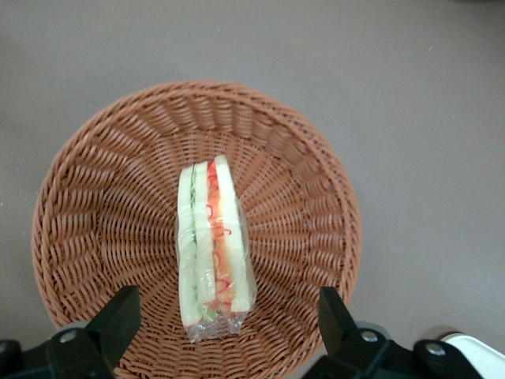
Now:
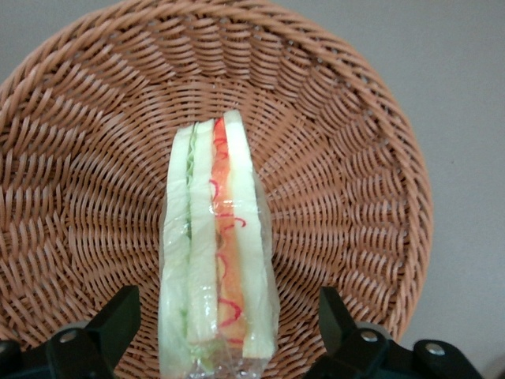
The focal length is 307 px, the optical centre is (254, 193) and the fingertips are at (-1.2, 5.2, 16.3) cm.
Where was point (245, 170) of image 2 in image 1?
[230, 198]
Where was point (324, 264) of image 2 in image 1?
[292, 262]
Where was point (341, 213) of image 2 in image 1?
[302, 224]
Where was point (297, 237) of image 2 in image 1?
[270, 243]
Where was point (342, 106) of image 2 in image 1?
[296, 150]
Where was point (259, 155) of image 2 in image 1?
[241, 185]
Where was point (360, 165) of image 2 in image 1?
[312, 189]
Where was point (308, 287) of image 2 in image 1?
[281, 280]
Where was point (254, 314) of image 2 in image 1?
[237, 286]
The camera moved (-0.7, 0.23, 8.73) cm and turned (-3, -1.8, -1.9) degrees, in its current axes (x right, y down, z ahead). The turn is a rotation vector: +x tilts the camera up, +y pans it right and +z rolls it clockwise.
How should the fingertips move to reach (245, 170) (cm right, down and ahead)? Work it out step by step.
In image 1: (230, 198)
Lens distortion: small
Corrected for the turn = (230, 198) rotated by (3, 1.8, 1.9) degrees = (240, 181)
Parallax in y = 181 − 170 = 11 px
Pixels from centre = 181 − 193 = -12 px
Depth = (focal length × move down − pixels from centre × move ahead) ÷ parallax = (307 × 0.23 − (-12) × 8.73) ÷ 11 = (70.61 − (-104.76)) ÷ 11 = 175.37 ÷ 11 = 15.9 cm
Right of the camera = (x − centre x) × depth ÷ focal length = (245 − 254) × 15.9 ÷ 307 = -0.5 cm
Down from the camera = (y − centre y) × depth ÷ focal length = (170 − 193) × 15.9 ÷ 307 = -1.2 cm
From the fingertips = (right, down, depth) − fingertips = (-0.5, -1.2, 15.9) − (-1.2, 5.2, 16.3) = (0.7, -6.4, -0.4) cm
Between the fingers? no
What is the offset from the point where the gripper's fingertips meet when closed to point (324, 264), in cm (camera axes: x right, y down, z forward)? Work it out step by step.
In image 1: (292, 262)
Lens distortion: small
Corrected for the turn = (292, 262) rotated by (3, 1.8, 1.9) degrees = (299, 247)
Parallax in x = 299 − 324 = -25 px
Pixels from centre = 299 − 254 = 45 px
Depth = (focal length × move right − pixels from centre × move ahead) ÷ parallax = (307 × (-0.7) − 45 × 8.73) ÷ (-25) = (-214.9 − 392.85) ÷ (-25) = -607.75 ÷ (-25) = 24.3 cm
Right of the camera = (x − centre x) × depth ÷ focal length = (324 − 254) × 24.3 ÷ 307 = 5.5 cm
Down from the camera = (y − centre y) × depth ÷ focal length = (264 − 193) × 24.3 ÷ 307 = 5.6 cm
From the fingertips = (right, down, depth) − fingertips = (5.5, 5.6, 24.3) − (-1.2, 5.2, 16.3) = (6.7, 0.4, 8.0) cm
Between the fingers? no
